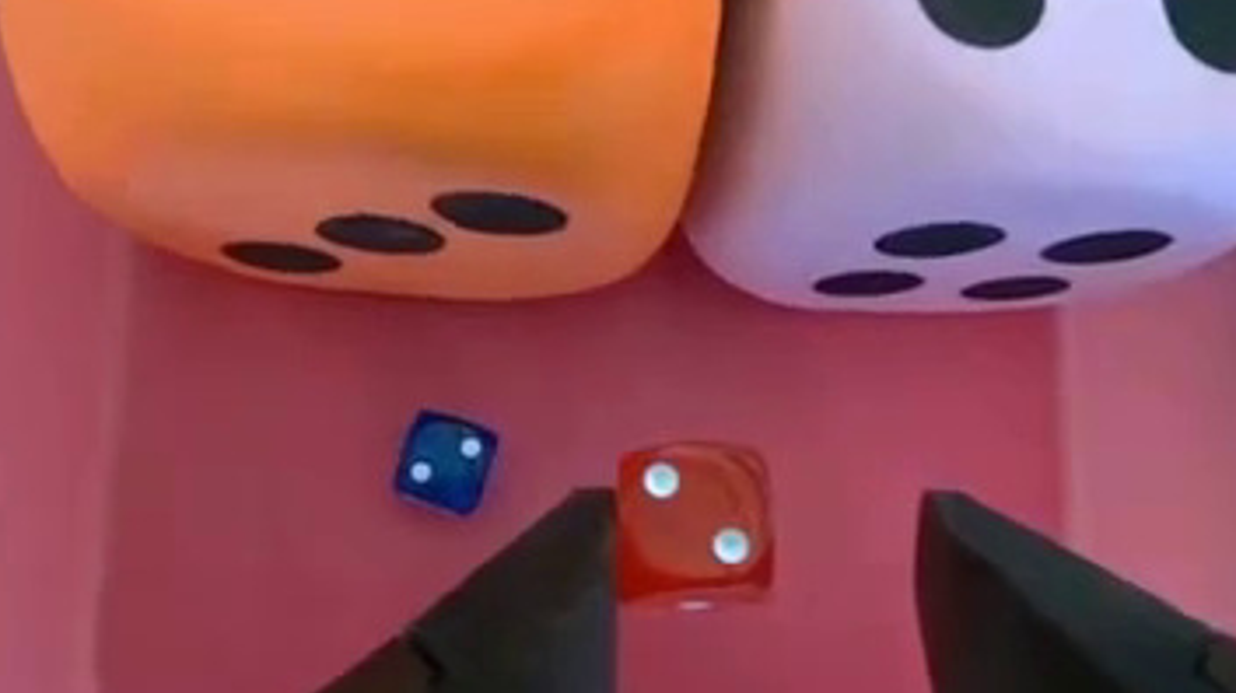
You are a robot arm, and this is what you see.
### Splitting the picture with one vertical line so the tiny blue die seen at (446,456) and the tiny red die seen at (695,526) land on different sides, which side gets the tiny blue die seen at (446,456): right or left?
Left.

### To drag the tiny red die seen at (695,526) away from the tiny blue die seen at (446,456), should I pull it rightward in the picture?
Yes.

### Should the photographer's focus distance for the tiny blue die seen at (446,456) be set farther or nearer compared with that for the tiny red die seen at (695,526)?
Farther.

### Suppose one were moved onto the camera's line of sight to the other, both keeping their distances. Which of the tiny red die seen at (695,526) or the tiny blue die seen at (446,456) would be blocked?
The tiny blue die.

